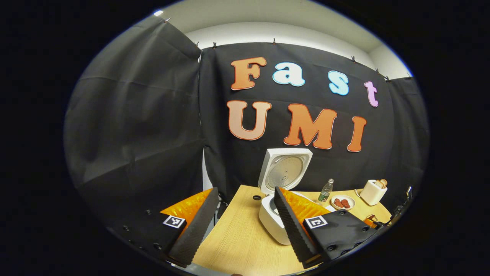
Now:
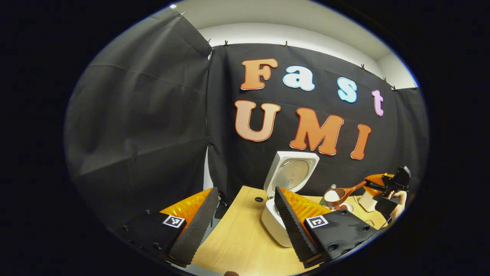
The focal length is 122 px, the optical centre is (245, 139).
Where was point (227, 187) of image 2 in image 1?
[227, 187]
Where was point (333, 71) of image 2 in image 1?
[322, 65]
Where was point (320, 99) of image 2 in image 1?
[312, 93]
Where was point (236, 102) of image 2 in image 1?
[228, 103]
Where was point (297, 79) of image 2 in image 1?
[286, 76]
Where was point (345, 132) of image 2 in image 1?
[340, 125]
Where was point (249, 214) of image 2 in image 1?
[247, 212]
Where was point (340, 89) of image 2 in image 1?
[331, 82]
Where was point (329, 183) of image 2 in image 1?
[327, 178]
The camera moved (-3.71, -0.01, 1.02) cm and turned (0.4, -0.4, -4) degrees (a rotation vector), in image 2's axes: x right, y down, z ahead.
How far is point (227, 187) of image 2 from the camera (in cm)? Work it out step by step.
Match in image 1: (227, 187)
Lens distortion: too large to triangulate
Depth by eye ≈ 106.5 cm
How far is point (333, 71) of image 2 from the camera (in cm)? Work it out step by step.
Match in image 1: (322, 65)
Lens distortion: too large to triangulate
Depth by eye ≈ 63.3 cm
